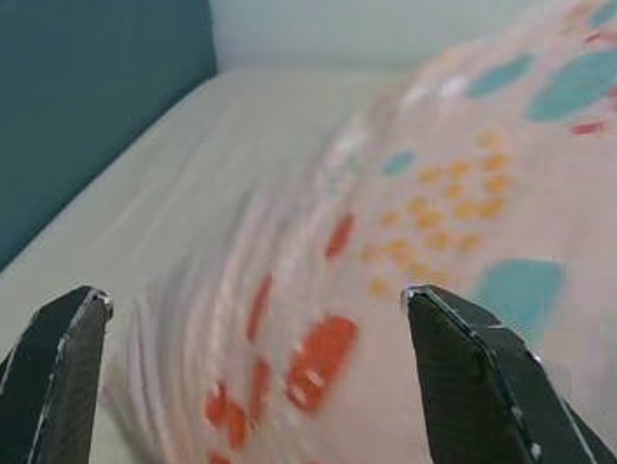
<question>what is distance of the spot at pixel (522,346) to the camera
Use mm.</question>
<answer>approximately 92 mm</answer>
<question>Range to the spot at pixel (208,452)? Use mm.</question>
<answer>approximately 346 mm</answer>
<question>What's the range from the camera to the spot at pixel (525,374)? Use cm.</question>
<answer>approximately 8.7 cm</answer>
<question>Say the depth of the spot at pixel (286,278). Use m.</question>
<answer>approximately 0.338 m</answer>
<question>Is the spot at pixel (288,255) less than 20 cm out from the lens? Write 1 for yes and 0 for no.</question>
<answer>0</answer>
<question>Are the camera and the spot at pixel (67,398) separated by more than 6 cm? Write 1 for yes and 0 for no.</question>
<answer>1</answer>
